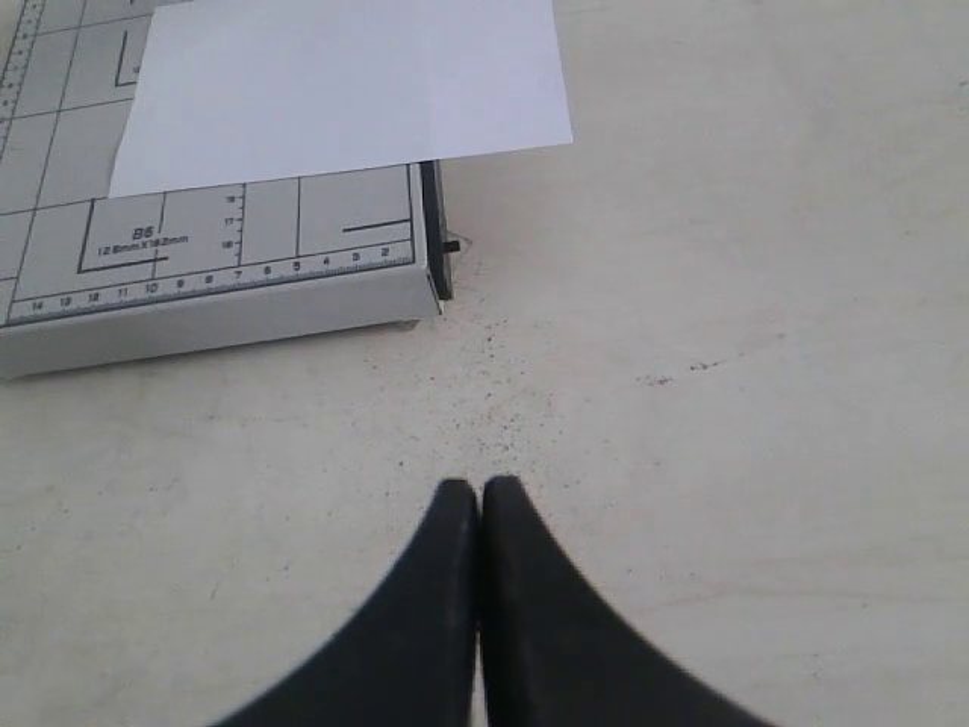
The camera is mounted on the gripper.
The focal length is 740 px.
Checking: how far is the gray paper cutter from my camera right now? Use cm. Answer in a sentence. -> That's 25.5 cm.
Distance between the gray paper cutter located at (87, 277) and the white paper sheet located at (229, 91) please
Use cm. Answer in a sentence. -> That's roughly 9.1 cm.
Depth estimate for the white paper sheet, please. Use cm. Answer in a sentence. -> The depth is 29.1 cm.
